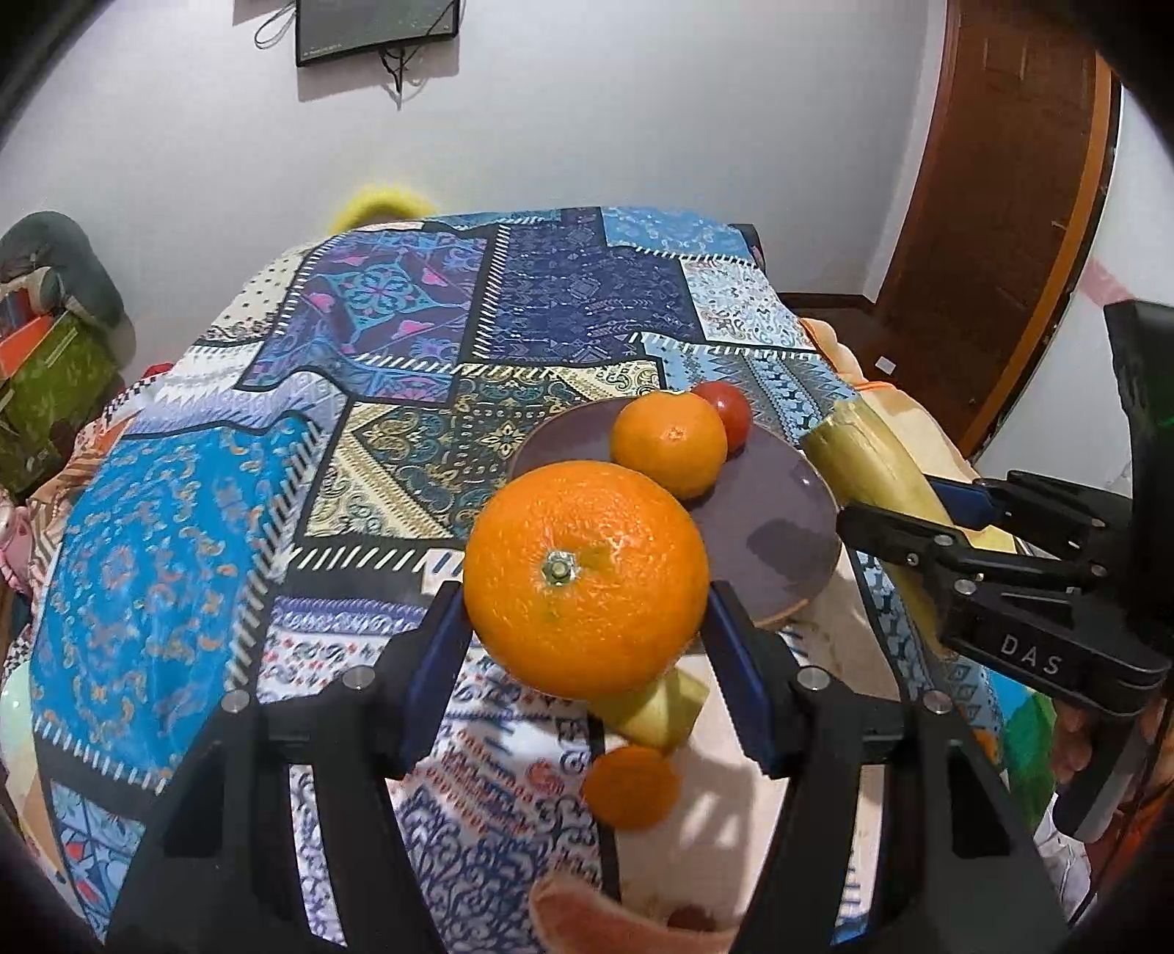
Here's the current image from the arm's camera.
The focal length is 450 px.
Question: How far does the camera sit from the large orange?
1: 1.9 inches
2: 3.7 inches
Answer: 2

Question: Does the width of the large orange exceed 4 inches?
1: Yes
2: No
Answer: 2

